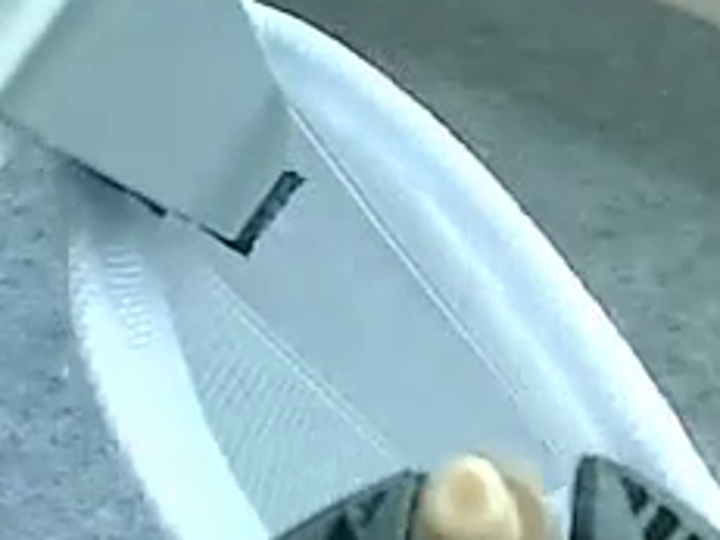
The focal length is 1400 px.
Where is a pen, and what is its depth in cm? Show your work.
Location: (478, 522)
Edge pixels: (412, 532), (556, 532)
Size in the image = 556 - 412 = 144 px
Actual size ~ 1.2 cm
Distance from the camera = focal length * actual size / size in the image = 1400 * 1.2 / 144 = 11.7 cm
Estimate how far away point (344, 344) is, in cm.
16.7
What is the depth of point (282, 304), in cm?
16.7
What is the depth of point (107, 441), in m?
0.381
